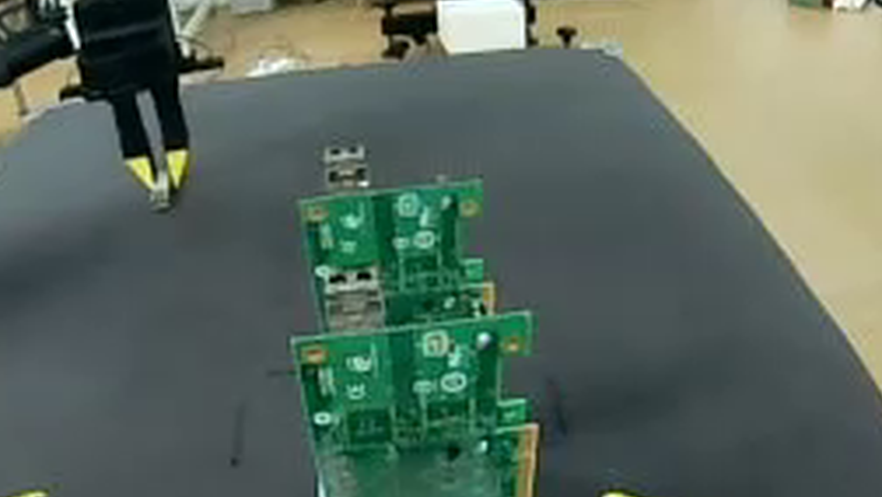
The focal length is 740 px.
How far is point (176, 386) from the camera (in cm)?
40.7
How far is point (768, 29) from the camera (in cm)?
295.3
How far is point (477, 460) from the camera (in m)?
0.228
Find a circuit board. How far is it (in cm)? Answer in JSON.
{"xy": [386, 253], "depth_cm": 27.3}
